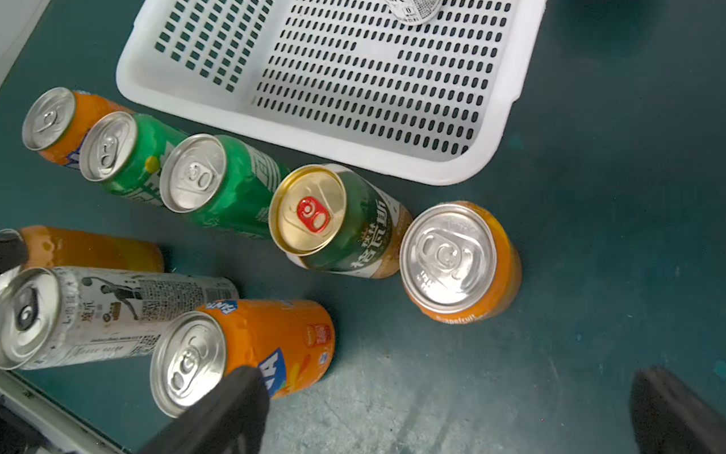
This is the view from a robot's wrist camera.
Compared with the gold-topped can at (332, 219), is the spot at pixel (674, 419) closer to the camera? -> yep
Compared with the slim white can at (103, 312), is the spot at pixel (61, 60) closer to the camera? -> nope
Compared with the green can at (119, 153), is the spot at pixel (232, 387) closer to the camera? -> yep
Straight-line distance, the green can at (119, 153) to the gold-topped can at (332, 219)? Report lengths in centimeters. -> roughly 19.8 cm
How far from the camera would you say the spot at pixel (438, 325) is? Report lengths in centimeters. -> Depth: 32.0 cm.
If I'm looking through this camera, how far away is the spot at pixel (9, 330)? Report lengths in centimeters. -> Roughly 28.8 cm from the viewpoint.
